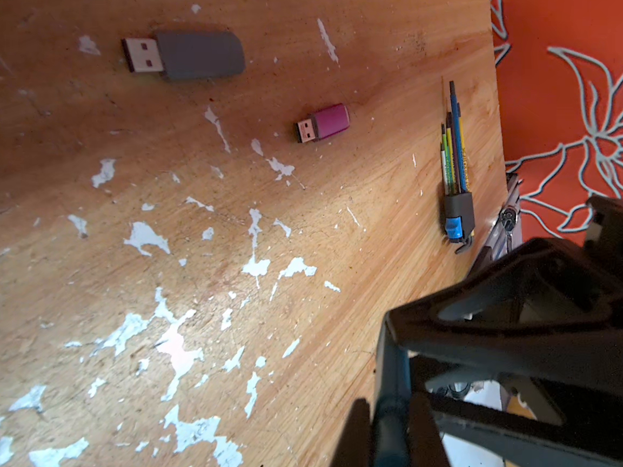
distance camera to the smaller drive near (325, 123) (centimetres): 23.1
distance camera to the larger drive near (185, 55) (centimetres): 16.8
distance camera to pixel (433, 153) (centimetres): 35.7
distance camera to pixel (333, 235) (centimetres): 25.7
